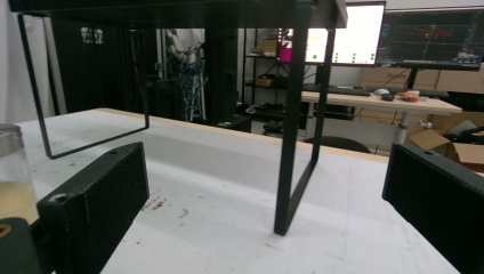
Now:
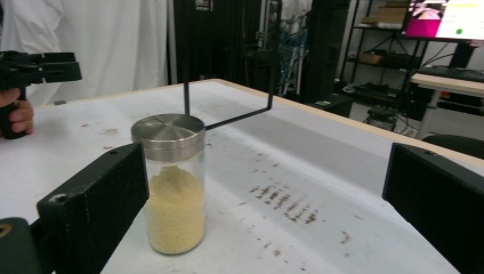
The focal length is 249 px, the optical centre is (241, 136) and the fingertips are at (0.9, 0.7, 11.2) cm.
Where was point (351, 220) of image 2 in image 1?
[193, 200]
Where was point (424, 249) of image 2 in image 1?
[245, 208]
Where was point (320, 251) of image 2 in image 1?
[158, 227]
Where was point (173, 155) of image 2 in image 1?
out of view
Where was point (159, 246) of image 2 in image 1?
out of view
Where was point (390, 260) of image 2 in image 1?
[216, 221]
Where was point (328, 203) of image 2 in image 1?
[177, 192]
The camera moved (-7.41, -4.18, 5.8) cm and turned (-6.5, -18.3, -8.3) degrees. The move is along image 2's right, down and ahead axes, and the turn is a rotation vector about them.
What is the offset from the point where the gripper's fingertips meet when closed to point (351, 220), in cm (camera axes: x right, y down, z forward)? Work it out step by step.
Same point in image 1: (193, 200)
Lens distortion: small
With the camera's turn undone = (193, 200) rotated by (6.5, 18.3, 8.3) degrees = (267, 168)
Parallax in x = 267 - 351 = -84 px
Pixels from centre = 267 - 241 = 26 px
Depth = (focal length × move right - pixels from centre × move ahead) / parallax = (249 × (-7.41) - 26 × 5.8) / (-84) = (-1845.09 - 150.8) / (-84) = -1995.89 / (-84) = 23.8 cm
Right of the camera ≈ 10.5 cm
Down from the camera ≈ 8.2 cm
From the fingertips = (right, down, depth) - fingertips = (10.5, 8.2, 23.8) - (0.9, 0.7, 11.2) = (9.6, 7.5, 12.6) cm
Between the fingers? no
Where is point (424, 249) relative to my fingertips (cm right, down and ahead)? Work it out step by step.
Same point in image 1: (245, 208)
Lens distortion: small
With the camera's turn undone = (245, 208) rotated by (6.5, 18.3, 8.3) degrees = (317, 187)
Parallax in x = 317 - 424 = -107 px
Pixels from centre = 317 - 241 = 76 px
Depth = (focal length × move right - pixels from centre × move ahead) / parallax = (249 × (-7.41) - 76 × 5.8) / (-107) = (-1845.09 - 440.8) / (-107) = -2285.89 / (-107) = 21.4 cm
Right of the camera = (x - centre x) × depth / focal length = (424 - 241) × 21.4 / 249 = 15.7 cm
Down from the camera = (y - centre y) × depth / focal length = (249 - 136) × 21.4 / 249 = 9.7 cm
From the fingertips = (right, down, depth) - fingertips = (15.7, 9.7, 21.4) - (0.9, 0.7, 11.2) = (14.8, 9.0, 10.2) cm
Between the fingers? no
